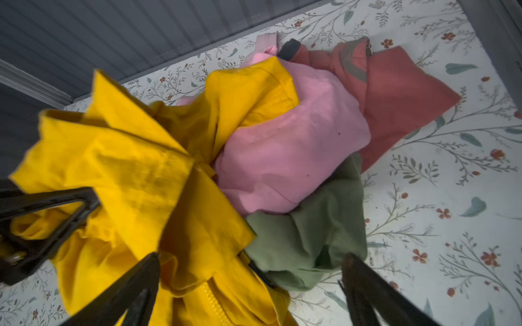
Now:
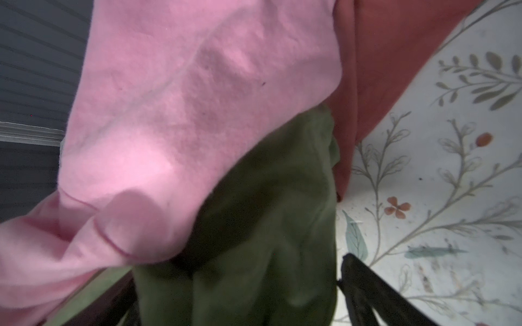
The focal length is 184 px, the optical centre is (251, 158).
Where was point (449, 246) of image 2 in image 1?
[384, 243]
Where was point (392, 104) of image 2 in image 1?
[369, 167]
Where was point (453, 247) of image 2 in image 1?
[385, 243]
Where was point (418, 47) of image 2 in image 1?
[385, 144]
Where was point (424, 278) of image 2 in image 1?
[370, 258]
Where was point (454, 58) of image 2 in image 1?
[398, 155]
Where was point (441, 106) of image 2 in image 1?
[390, 175]
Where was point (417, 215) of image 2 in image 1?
[372, 225]
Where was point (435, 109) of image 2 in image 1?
[387, 175]
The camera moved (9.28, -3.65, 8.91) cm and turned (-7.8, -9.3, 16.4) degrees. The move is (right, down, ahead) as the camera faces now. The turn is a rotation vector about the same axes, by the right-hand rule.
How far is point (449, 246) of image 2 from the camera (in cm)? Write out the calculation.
Same point in image 1: (384, 243)
Lens distortion: small, but non-square pixels can throw off triangulation
Estimated depth ≈ 11.1 cm
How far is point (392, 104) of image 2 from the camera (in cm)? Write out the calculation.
Same point in image 1: (369, 167)
Lens distortion: small
Without the rotation = (369, 167) rotated by (7.8, 9.3, -16.4) degrees = (412, 98)
Disparity in x = 412 - 392 = 20 px
Pixels from centre = 412 - 251 = 161 px
Depth = (focal length × move right - pixels from centre × move ahead) / disparity = (184 × 9.28 - 161 × 8.91) / 20 = (1707.52 - 1434.51) / 20 = 273.01 / 20 = 13.7 cm
